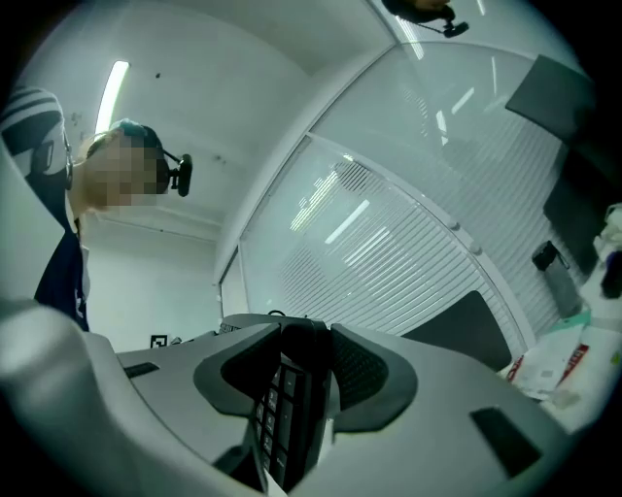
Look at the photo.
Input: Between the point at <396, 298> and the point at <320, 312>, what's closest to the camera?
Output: point at <396, 298>
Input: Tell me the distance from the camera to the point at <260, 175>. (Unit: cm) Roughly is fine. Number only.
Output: 142
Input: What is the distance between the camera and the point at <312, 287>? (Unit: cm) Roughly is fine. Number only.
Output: 67
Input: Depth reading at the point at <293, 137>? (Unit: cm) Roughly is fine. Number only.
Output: 108
